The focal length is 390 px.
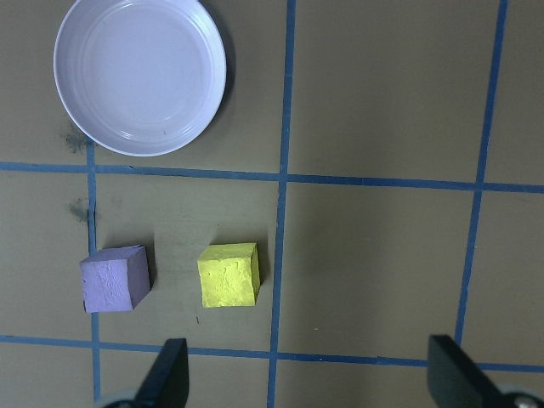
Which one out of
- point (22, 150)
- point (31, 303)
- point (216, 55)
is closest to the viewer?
point (216, 55)

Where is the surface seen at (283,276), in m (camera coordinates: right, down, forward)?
(0.008, 0.096, 0.504)

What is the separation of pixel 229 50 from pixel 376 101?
7.23 inches

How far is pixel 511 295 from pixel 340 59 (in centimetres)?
36.5

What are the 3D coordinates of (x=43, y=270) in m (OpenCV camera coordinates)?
(-0.305, 0.090, 0.512)

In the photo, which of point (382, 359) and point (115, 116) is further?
point (382, 359)

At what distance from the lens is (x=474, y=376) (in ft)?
0.377

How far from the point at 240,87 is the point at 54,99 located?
227 millimetres

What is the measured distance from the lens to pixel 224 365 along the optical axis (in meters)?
0.526

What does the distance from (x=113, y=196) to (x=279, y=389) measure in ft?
1.099

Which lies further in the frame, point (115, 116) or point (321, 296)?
point (321, 296)

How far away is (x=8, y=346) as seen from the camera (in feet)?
1.741

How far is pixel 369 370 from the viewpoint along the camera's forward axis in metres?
0.521

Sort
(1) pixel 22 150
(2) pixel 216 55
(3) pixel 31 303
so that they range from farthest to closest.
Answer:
(3) pixel 31 303 > (1) pixel 22 150 > (2) pixel 216 55

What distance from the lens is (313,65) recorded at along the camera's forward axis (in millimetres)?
462

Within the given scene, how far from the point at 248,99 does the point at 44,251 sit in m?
0.328

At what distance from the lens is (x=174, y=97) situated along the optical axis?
46.8 centimetres

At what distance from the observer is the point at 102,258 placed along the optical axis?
0.457m

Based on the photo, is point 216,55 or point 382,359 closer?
point 216,55

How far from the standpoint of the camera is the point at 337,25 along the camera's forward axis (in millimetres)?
455

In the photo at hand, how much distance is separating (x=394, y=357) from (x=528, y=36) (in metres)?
0.423

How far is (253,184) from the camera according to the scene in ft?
1.596

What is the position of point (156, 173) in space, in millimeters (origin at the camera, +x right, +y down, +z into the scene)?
(-149, -34, 488)
